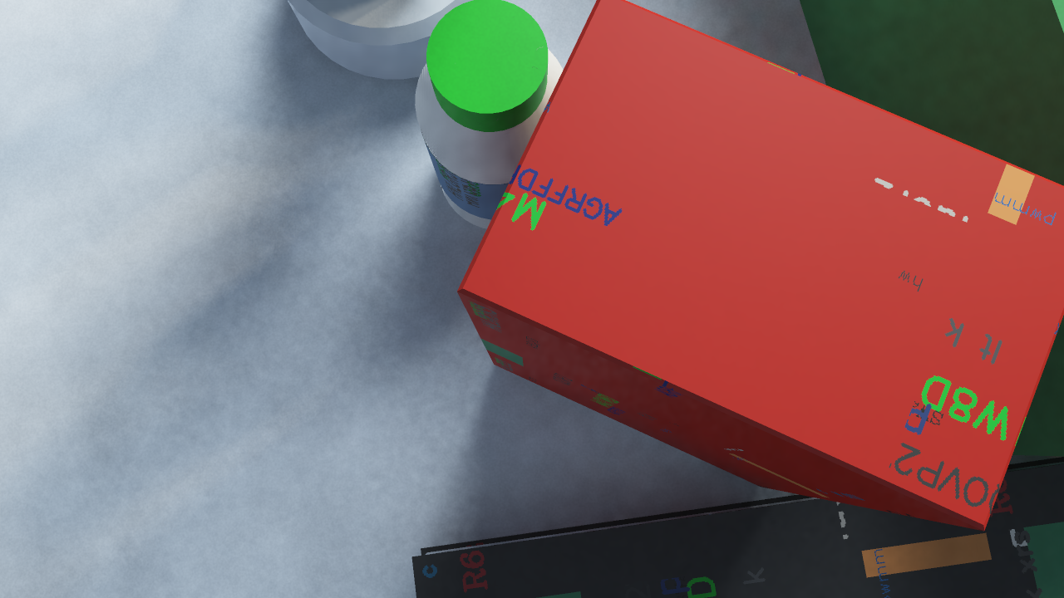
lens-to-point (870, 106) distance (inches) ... 6
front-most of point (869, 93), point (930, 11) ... point (930, 11)
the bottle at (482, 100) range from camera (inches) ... 8
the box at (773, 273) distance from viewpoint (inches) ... 6
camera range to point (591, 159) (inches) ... 6
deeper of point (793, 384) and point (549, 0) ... point (549, 0)
